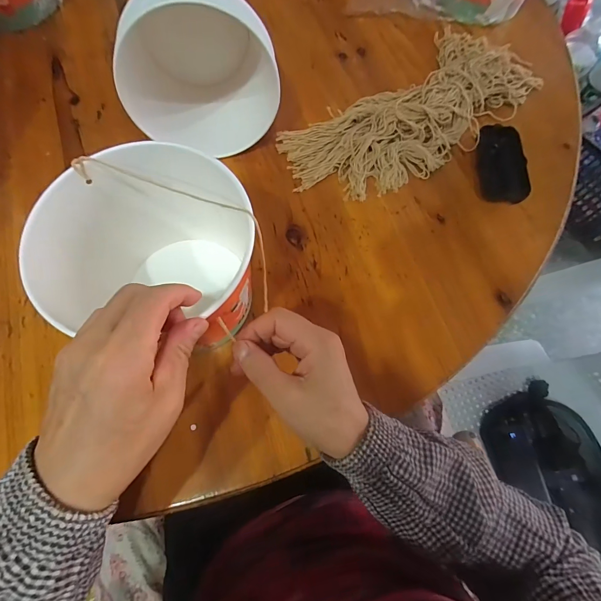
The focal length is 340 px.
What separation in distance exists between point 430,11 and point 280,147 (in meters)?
0.350

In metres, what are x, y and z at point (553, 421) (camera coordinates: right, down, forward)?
(0.511, 0.244, 0.692)

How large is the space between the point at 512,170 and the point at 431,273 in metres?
0.176

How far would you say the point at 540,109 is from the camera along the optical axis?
0.485 m

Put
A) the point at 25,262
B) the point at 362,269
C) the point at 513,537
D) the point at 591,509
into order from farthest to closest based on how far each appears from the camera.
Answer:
the point at 591,509 → the point at 362,269 → the point at 513,537 → the point at 25,262

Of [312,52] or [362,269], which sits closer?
[362,269]

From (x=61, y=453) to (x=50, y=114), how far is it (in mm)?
489

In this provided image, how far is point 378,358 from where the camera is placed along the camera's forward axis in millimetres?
356

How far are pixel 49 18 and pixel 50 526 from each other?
27.78 inches

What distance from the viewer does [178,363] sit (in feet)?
0.676

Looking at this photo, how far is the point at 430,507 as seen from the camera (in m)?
0.254

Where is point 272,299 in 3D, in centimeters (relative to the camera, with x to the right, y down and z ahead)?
(-3.0, -0.1, 37.5)

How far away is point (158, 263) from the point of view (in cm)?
38.2

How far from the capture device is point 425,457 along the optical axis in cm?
25.4

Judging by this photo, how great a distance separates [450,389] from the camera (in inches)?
27.22

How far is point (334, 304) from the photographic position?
378 mm

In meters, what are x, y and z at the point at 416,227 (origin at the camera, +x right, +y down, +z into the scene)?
(0.140, -0.089, 0.414)

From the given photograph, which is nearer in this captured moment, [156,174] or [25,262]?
[25,262]

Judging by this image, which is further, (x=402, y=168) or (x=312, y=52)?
(x=312, y=52)

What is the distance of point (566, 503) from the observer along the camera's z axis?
2.169 feet

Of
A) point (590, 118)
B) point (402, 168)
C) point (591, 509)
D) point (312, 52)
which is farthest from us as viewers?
point (590, 118)

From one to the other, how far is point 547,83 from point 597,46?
4.110 feet

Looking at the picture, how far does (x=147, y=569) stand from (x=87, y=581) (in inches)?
13.42
